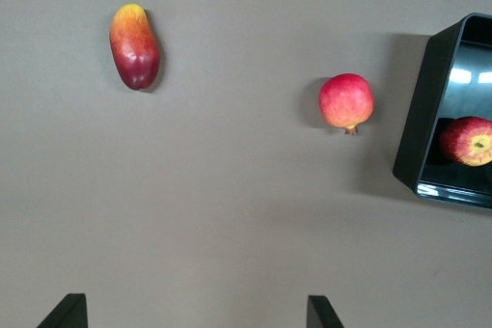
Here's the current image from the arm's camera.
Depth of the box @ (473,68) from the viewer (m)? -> 0.566 metres
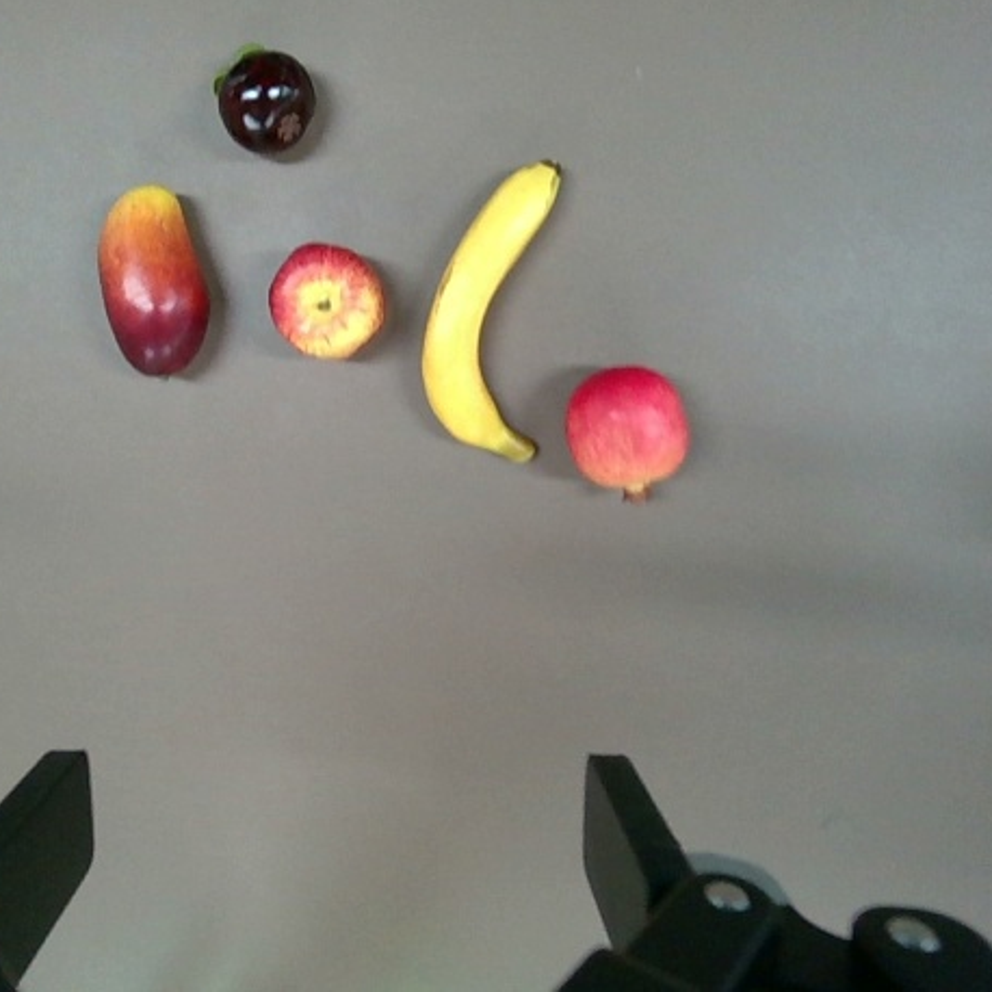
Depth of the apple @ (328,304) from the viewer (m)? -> 0.514 metres
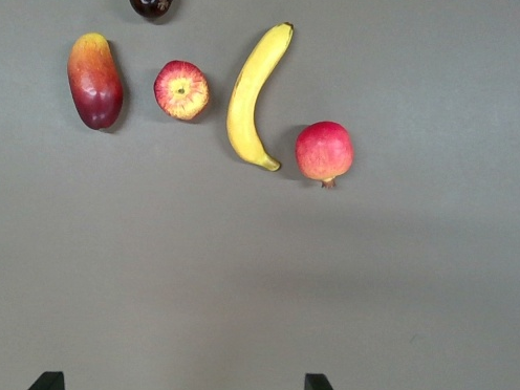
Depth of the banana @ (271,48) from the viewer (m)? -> 0.526 metres
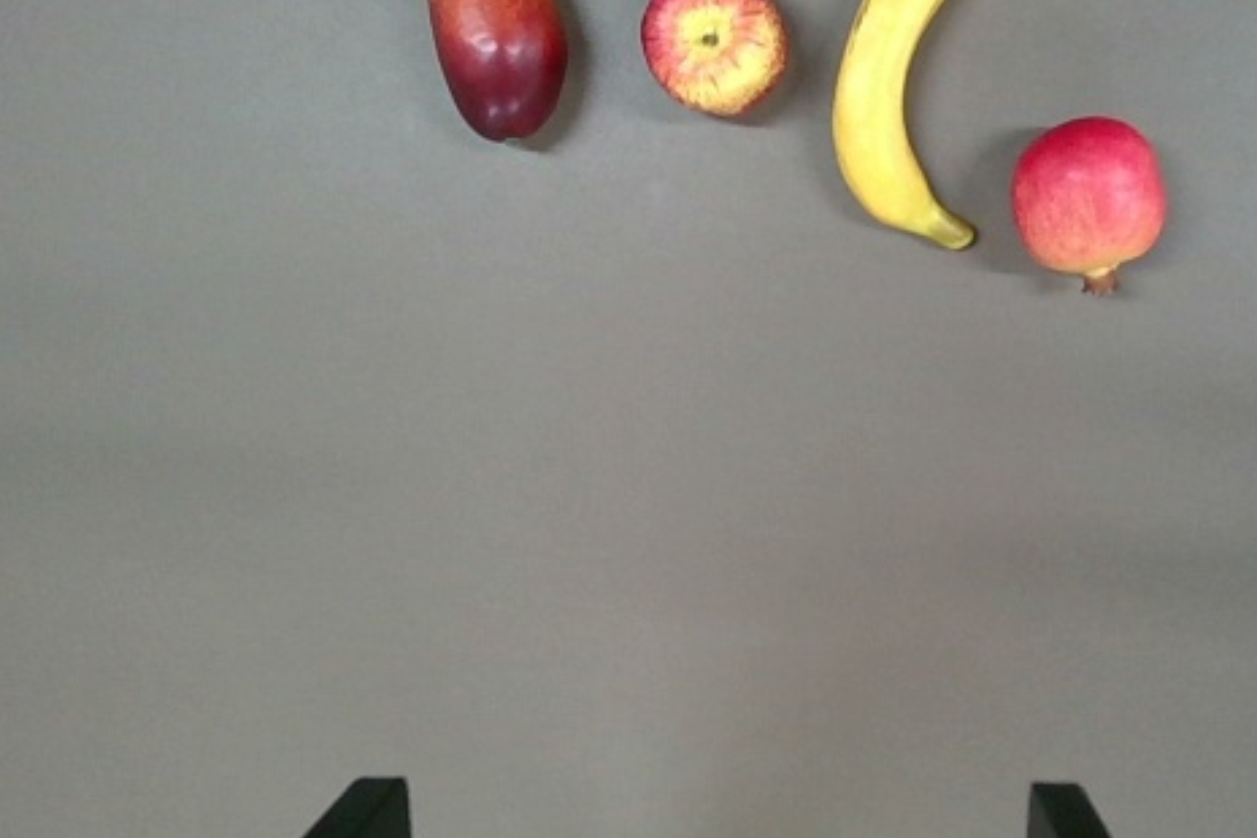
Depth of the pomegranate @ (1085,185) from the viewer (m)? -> 0.502 metres
